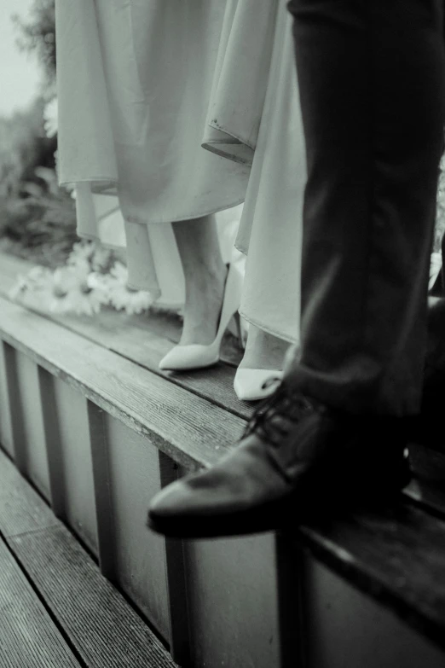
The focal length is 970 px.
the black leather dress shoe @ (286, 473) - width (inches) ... 4.9
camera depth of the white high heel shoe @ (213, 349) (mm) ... 1548
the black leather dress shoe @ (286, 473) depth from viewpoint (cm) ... 98.5
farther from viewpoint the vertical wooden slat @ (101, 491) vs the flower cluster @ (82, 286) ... flower cluster
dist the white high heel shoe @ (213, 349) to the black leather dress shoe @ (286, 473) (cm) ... 58.1
